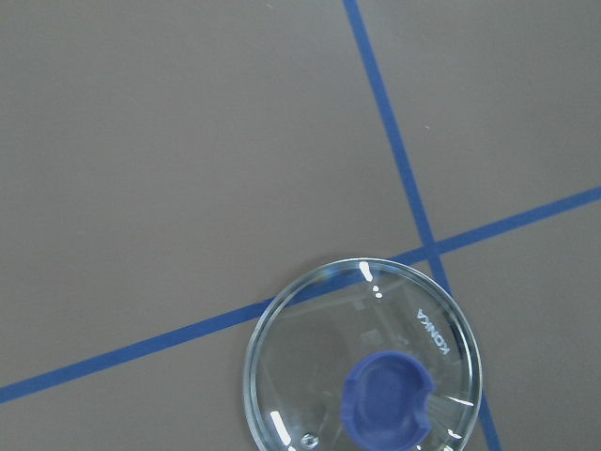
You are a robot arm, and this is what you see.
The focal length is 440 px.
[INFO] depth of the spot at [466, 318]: 32.7 centimetres
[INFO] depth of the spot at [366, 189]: 32.1 centimetres
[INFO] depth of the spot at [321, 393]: 31.1 centimetres
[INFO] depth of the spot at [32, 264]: 28.8 centimetres
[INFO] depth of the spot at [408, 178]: 32.5 centimetres
